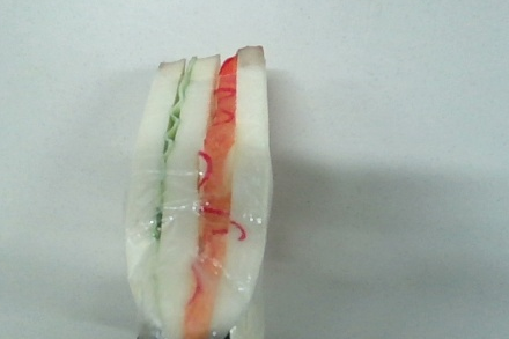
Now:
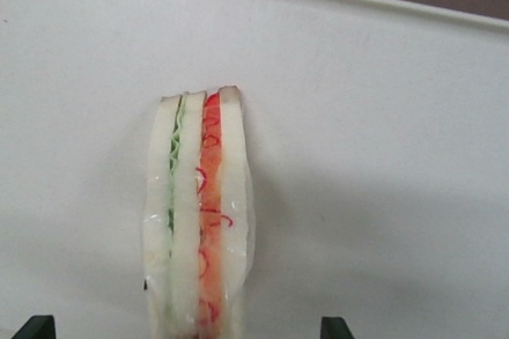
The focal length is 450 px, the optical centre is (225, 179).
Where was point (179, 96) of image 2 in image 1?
[183, 61]
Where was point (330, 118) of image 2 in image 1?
[361, 72]
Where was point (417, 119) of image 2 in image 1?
[462, 65]
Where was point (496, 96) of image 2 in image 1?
out of view
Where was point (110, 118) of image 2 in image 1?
[106, 93]
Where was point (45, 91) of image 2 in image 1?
[30, 68]
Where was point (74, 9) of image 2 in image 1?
out of view
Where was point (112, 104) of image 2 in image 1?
[108, 77]
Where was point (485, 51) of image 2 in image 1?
out of view
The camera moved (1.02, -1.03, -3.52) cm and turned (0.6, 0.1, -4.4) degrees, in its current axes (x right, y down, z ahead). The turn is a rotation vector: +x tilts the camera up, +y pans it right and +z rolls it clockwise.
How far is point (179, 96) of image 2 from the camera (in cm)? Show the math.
In image 1: (183, 61)
Lens distortion: small
With the camera's turn undone = (183, 61) rotated by (-0.6, -0.1, 4.4) degrees = (191, 63)
Parallax in y = 63 - 96 = -33 px
Pixels from centre = 63 - 179 = -116 px
Depth = (focal length * move down - pixels from centre * move ahead) / parallax = (450 * (-1.03) - (-116) * (-3.52)) / (-33) = (-463.5 - 408.32) / (-33) = -871.82 / (-33) = 26.4 cm
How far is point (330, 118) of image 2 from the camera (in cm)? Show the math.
In image 1: (361, 72)
Lens distortion: small
With the camera's turn undone = (361, 72) rotated by (-0.6, -0.1, 4.4) degrees = (367, 88)
Parallax in x = 367 - 330 = 37 px
Pixels from centre = 367 - 225 = 142 px
Depth = (focal length * move right - pixels from centre * move ahead) / parallax = (450 * 1.02 - 142 * (-3.52)) / 37 = (459 - (-499.84)) / 37 = 958.84 / 37 = 25.9 cm
